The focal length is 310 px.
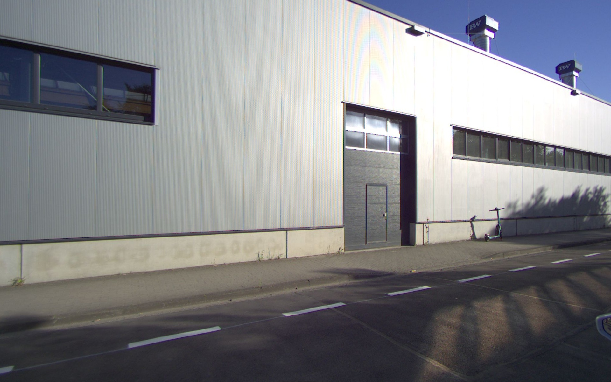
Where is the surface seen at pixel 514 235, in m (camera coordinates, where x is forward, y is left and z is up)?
(12.71, -8.39, -1.62)

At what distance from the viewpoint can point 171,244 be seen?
271 inches

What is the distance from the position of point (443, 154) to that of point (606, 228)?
11257 mm

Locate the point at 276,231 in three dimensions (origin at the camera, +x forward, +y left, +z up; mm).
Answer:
(8104, 822, -960)

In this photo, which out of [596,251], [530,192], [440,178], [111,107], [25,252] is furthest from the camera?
[111,107]

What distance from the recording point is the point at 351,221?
9654 mm

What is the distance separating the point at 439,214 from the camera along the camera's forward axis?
37.4ft

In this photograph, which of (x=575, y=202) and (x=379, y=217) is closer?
(x=379, y=217)

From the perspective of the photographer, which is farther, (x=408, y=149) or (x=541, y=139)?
(x=541, y=139)

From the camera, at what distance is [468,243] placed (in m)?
10.7

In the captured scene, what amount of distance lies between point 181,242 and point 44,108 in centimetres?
350

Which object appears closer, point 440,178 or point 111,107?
point 440,178

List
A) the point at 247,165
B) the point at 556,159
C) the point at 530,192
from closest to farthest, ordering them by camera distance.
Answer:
the point at 247,165
the point at 530,192
the point at 556,159

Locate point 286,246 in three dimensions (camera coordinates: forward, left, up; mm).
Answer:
(8246, 554, -1353)

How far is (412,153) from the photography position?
10726 millimetres

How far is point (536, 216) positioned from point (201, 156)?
15.7 metres

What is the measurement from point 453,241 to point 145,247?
31.1 feet

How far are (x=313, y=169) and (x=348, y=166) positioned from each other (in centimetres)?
148

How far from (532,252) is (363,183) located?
5308 millimetres

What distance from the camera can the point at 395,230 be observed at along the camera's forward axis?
10.6 metres

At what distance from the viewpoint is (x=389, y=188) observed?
10489 mm

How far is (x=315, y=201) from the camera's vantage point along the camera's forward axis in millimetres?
8628

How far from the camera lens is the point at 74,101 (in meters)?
17.7
